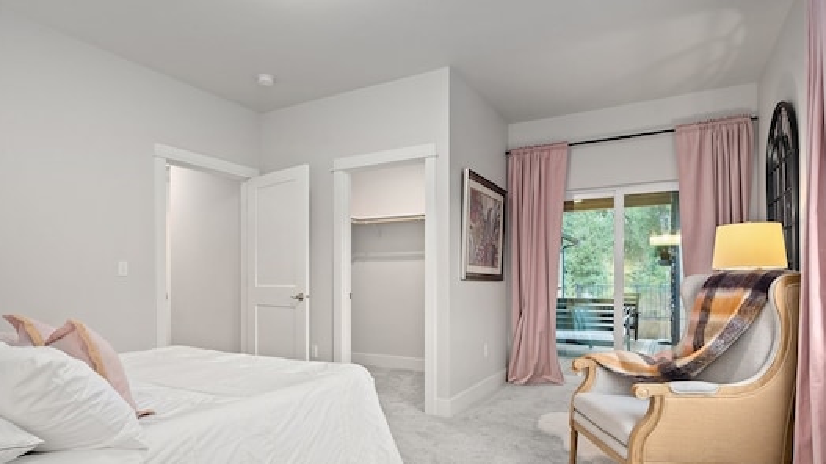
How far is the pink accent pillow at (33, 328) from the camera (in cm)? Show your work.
Edges: (2, 315), (54, 332)
Actual size ≈ 18.6 cm
Apparent size = sqrt((54 - 2)^2 + (332 - 315)^2) = 55 px
Focal length ≈ 480 px
Distance = focal length * actual size / apparent size = 480 * 18.6 / 55 = 162.3 cm
